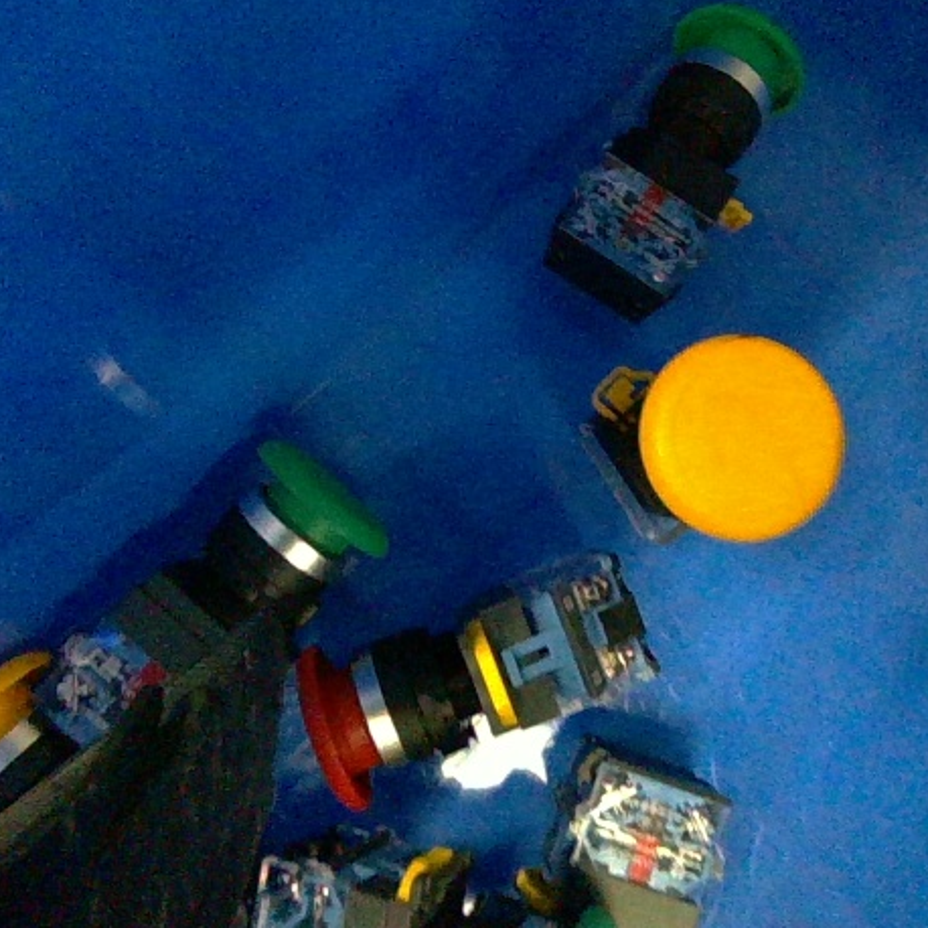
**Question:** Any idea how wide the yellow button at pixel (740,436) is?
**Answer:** 3.7 cm

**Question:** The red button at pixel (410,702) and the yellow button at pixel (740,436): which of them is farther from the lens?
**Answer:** The red button

